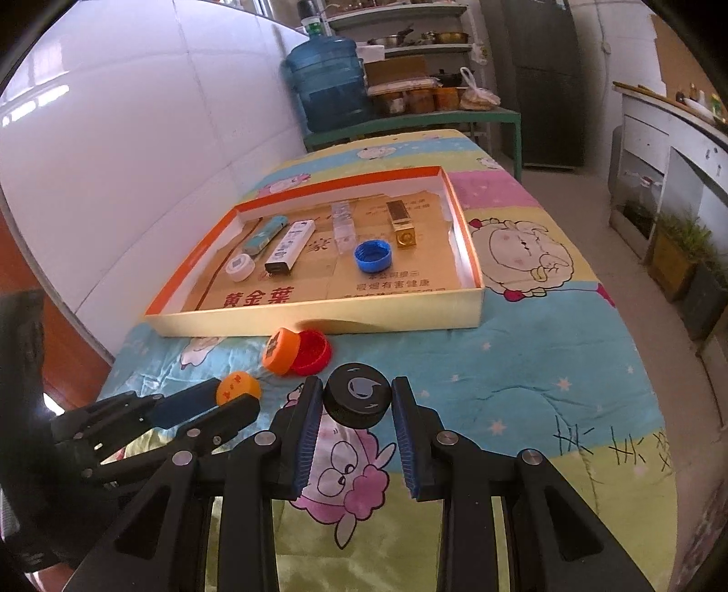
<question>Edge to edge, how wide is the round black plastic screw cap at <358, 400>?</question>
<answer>roughly 29 mm</answer>
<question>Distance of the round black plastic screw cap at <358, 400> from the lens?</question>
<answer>Looks like 116 mm.</answer>
